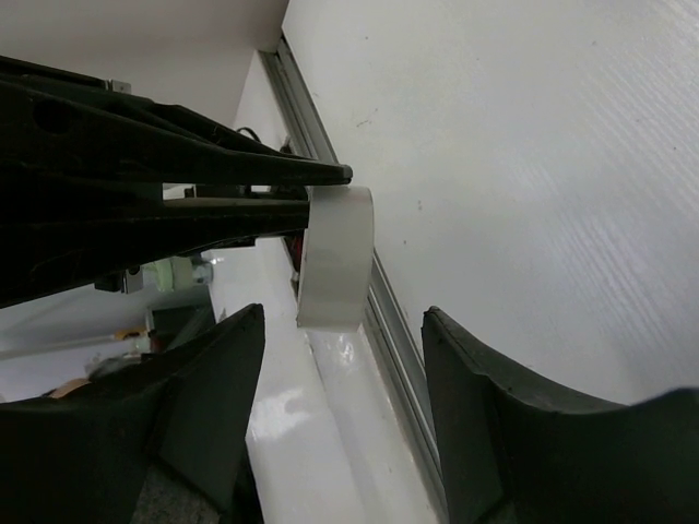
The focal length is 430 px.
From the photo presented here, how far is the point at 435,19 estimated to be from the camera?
35.1 cm

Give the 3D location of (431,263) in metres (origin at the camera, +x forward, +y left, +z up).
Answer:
(0.377, -0.064, -0.004)

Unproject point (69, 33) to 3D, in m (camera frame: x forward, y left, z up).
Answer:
(0.569, 0.389, 0.303)

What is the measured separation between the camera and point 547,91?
273 mm

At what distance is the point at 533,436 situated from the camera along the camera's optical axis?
0.05m

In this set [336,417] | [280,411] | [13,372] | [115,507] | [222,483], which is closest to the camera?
[115,507]

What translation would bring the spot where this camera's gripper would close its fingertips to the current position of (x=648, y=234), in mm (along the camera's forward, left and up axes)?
(80, -162, 32)

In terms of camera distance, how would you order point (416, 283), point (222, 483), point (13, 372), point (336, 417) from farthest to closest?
1. point (13, 372)
2. point (336, 417)
3. point (416, 283)
4. point (222, 483)

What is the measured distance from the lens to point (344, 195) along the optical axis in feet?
0.44

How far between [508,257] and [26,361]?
3387 mm

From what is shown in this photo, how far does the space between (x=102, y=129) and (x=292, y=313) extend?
1.829 feet

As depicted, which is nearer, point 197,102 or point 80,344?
point 197,102

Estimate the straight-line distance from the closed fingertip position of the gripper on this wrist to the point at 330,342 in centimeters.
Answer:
40.6

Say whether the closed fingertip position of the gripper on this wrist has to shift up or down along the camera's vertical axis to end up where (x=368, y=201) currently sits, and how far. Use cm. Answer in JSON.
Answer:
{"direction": "up", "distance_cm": 3.7}

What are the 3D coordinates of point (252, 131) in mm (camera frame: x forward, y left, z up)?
(708, 176, 211)

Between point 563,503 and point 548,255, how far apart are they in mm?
253

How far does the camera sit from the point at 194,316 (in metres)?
3.08

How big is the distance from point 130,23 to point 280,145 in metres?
0.26

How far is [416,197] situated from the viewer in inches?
15.29

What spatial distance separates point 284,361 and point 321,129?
0.37m

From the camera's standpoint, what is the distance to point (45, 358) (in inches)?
109.72

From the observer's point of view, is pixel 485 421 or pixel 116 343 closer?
pixel 485 421

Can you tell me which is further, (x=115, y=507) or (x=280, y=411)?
(x=280, y=411)

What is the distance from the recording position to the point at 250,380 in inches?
5.08

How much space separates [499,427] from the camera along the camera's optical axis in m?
0.06

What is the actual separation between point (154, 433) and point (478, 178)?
299 millimetres

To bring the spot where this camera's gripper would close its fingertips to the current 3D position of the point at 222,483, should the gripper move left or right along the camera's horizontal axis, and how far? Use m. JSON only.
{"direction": "left", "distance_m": 0.027}
